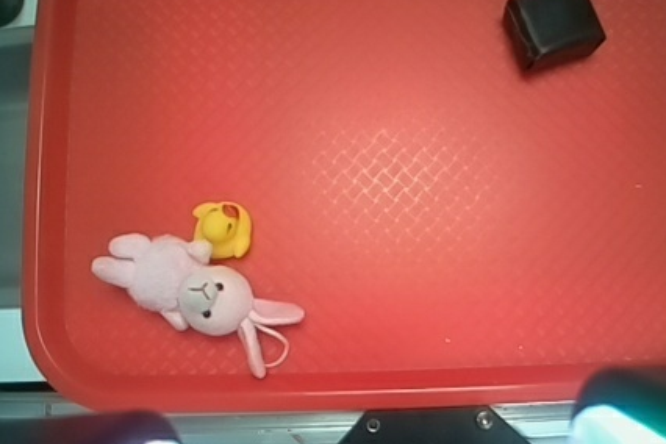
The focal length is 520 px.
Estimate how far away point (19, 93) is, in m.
0.305
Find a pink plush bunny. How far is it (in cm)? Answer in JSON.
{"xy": [191, 291], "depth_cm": 26.2}
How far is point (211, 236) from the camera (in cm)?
27.2
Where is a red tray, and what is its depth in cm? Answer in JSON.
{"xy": [382, 380], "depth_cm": 28.1}
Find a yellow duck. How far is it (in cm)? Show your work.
Position in the image: (224, 229)
Edge pixels: (222, 202), (222, 260)
Span in the image = 260 - 202 = 58 px
Physical span ≈ 3.2 cm
Distance = focal length · physical span / span in the image = 520 · 3.2 / 58 = 28.7 cm
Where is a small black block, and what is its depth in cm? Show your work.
Position in the image: (554, 24)
Edge pixels: (511, 39), (594, 11)
Span in the image = √((594 - 511)² + (39 - 11)²) = 88 px
Physical span ≈ 5.2 cm
Distance = focal length · physical span / span in the image = 520 · 5.2 / 88 = 30.7 cm
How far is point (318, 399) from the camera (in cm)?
27.4
